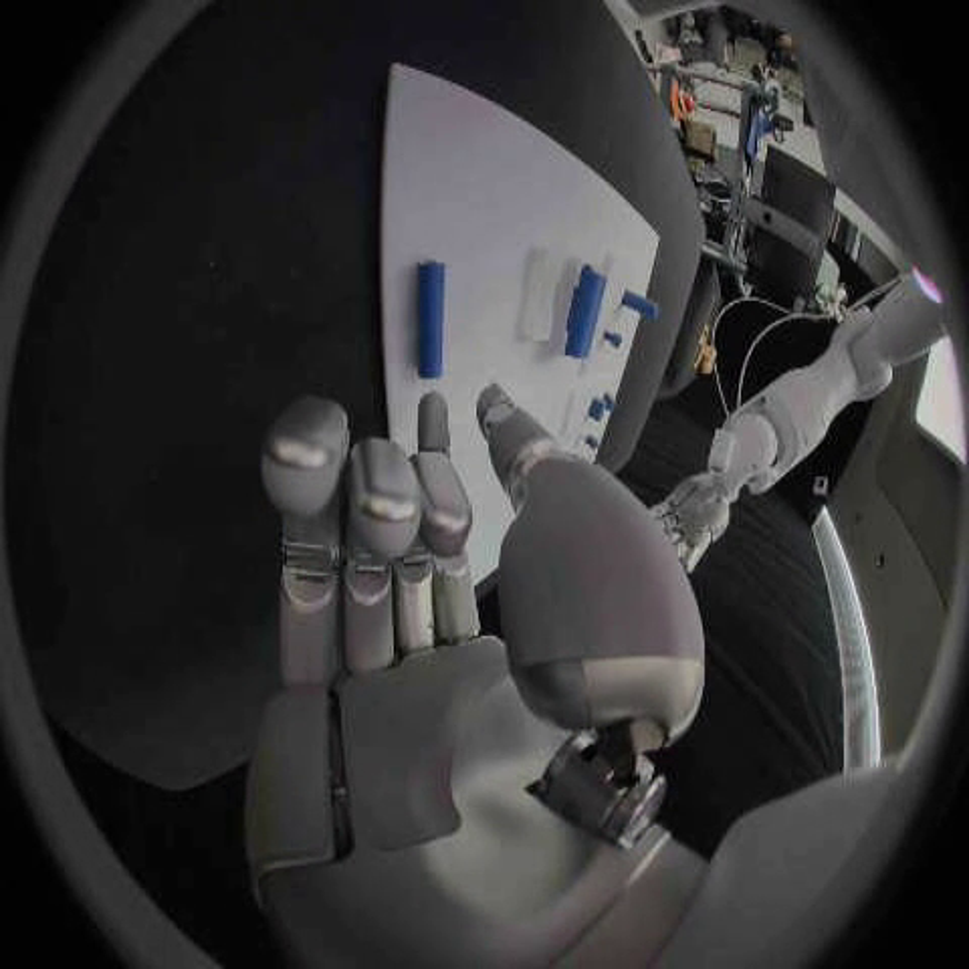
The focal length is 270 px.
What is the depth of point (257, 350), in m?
0.09
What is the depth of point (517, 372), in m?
0.21
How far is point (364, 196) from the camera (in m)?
0.09
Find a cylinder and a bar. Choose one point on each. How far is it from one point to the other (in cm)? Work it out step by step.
Cylinder: at (586, 307), depth: about 18.5 cm
Bar: at (431, 315), depth: about 12.5 cm
Difference in the image plane: about 11.7 cm
Depth difference = 18.5 - 12.5 = 6.0 cm
Straight-line distance = sqrt(difference in the image plane^2 + depth difference^2) = sqrt(11.7^2 + 6.0^2) = 13.1 cm
